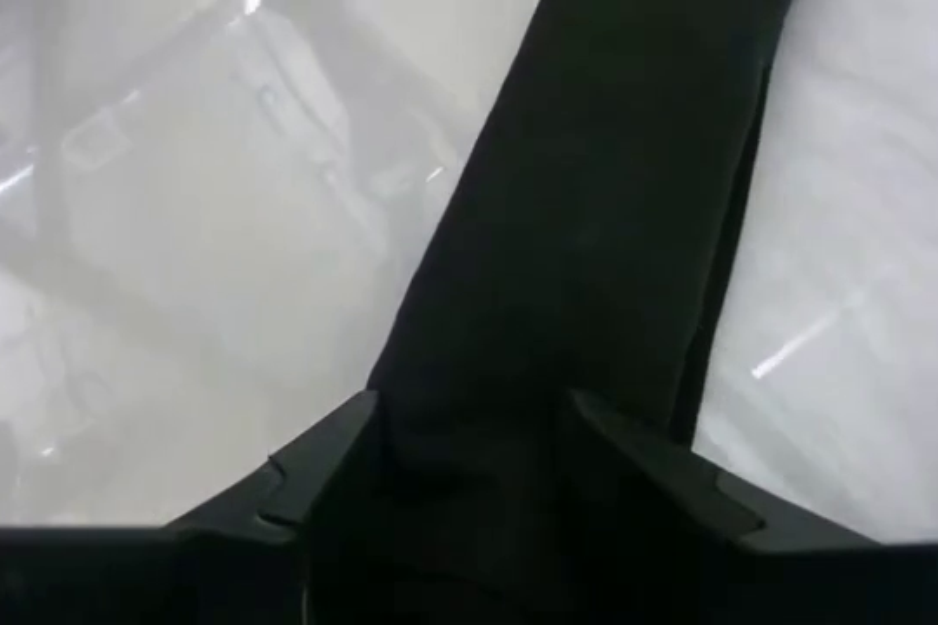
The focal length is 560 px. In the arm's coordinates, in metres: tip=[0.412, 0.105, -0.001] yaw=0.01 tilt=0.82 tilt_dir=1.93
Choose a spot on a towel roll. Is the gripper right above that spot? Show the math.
Towel roll: at (466, 374)
Where the gripper would land: (489, 421)
Gap right in the picture ≈ -0.004 m
Gap up in the picture ≈ 0.011 m
Picture right, in the arm's axes = (cos(yaw), sin(yaw)) = (cos(0.01), sin(0.01)) = (1.000, 0.010)
Picture up, in the arm's axes = (-sin(yaw), cos(yaw)) = (-0.010, 1.000)
Move = gap right × picture right + gap up × picture up = -0.004 × (1.000, 0.010) + 0.011 × (-0.010, 1.000) = (-0.004, 0.011) m
Goal = tip + move = (0.412, 0.105) + (-0.004, 0.011) = (0.408, 0.116) m
Distance to move = √((-0.004)² + 0.011²) = 0.012 m
Lined up (within 0.02 m)? 0.012 < 0.02, so yes
